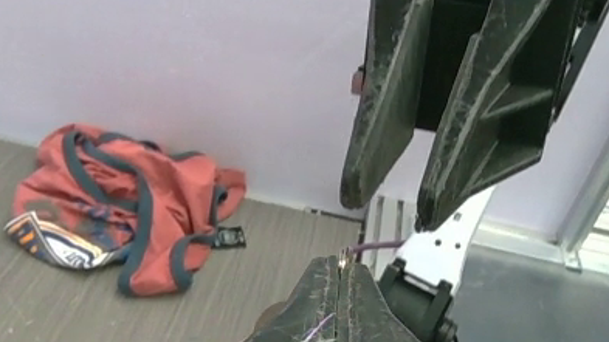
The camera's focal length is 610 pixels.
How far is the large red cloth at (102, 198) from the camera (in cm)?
72.6
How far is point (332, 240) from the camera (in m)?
0.80
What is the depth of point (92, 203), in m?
0.71
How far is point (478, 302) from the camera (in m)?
0.76
